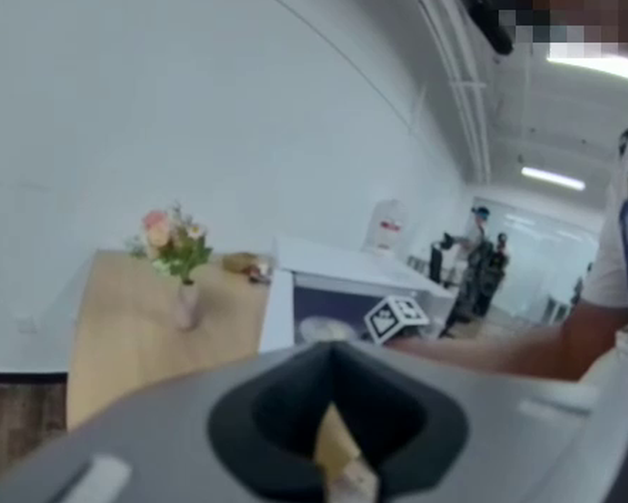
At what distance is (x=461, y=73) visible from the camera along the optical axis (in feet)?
4.61

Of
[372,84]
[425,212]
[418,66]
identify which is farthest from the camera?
[425,212]

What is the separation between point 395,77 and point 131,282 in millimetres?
2295

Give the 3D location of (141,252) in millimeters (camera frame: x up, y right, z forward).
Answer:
(-6, -338, 361)

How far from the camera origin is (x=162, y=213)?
13.38 inches

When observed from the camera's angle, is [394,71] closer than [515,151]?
Yes

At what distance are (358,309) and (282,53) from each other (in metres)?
1.26

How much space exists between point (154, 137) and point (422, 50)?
8.878ft

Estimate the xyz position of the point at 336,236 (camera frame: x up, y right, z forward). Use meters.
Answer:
(0.117, 0.173, 1.671)

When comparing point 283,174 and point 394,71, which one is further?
point 394,71

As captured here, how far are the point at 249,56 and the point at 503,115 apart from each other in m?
4.36

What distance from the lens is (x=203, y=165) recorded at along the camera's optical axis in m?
0.86

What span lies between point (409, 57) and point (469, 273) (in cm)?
260.5

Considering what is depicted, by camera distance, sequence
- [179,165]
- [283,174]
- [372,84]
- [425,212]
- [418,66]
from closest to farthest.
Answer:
[179,165], [283,174], [372,84], [418,66], [425,212]

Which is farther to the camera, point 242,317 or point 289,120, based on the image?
point 289,120

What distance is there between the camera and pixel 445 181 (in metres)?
3.07

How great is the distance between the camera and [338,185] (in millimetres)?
1486

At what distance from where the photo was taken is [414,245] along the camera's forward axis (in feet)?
9.55

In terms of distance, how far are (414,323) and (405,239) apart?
253.1cm

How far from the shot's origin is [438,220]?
11.196 feet

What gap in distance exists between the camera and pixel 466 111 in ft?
6.20

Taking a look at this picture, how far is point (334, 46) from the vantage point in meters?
1.01

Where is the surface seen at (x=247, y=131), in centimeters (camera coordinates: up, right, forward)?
(57.7, -32.8, 93.0)
